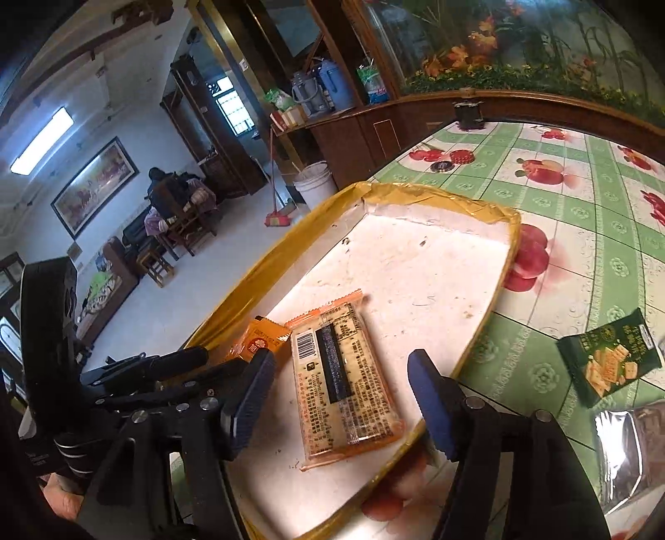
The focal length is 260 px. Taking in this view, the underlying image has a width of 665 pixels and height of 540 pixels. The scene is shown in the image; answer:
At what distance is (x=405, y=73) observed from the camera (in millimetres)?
978

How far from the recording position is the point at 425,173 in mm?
329

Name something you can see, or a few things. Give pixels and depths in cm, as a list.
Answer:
- cracker pack (345, 382): 14.6 cm

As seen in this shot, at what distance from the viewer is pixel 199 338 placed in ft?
0.671

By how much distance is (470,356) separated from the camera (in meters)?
0.146

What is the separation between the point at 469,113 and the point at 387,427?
21.89 inches

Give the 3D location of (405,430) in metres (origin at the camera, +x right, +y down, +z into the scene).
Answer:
(0.037, 0.080, 0.123)

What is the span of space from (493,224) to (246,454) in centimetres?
26.8

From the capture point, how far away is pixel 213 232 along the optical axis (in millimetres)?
2916

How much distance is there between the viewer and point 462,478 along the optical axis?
0.148ft

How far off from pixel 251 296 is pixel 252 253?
1.995m

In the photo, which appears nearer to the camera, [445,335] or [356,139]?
[445,335]

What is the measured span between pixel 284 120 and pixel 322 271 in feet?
6.100

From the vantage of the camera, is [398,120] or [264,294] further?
[398,120]

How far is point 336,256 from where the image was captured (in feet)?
0.876

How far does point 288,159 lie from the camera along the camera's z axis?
2.004 metres

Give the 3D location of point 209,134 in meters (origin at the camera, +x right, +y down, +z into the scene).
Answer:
(-1.848, -2.153, 2.827)

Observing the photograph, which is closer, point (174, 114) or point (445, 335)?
point (445, 335)
